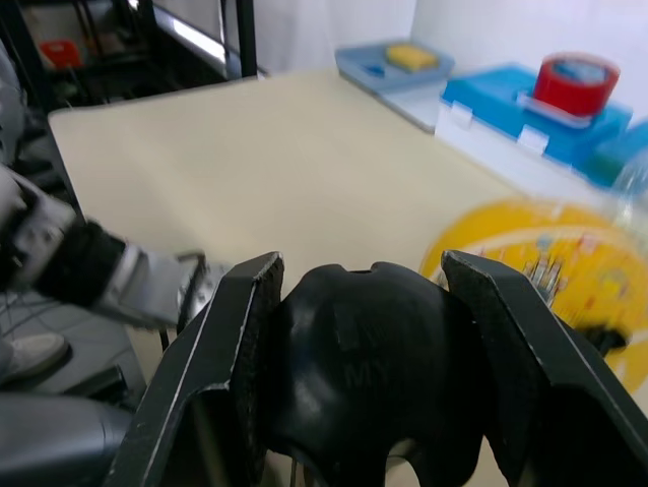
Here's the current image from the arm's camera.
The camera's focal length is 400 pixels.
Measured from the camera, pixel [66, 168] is 56.5 centimeters away.
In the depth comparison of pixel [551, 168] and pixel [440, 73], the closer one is pixel [551, 168].
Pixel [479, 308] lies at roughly 7.7 centimeters from the camera.
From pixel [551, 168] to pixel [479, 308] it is 54.3 centimeters.
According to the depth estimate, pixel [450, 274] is 9.1 centimeters from the camera.
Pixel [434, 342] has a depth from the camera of 7.1 centimeters.
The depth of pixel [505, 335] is 6.6 centimeters.
